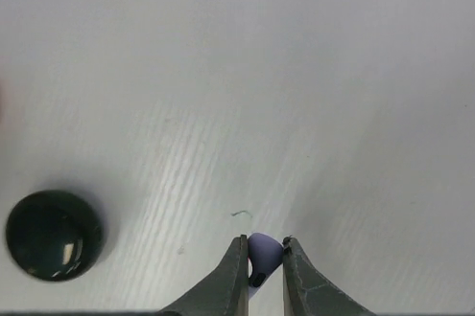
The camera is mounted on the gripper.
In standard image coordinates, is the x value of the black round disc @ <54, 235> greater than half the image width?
no

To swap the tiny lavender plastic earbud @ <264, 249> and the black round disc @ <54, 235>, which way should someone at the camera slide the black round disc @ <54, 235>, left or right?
right

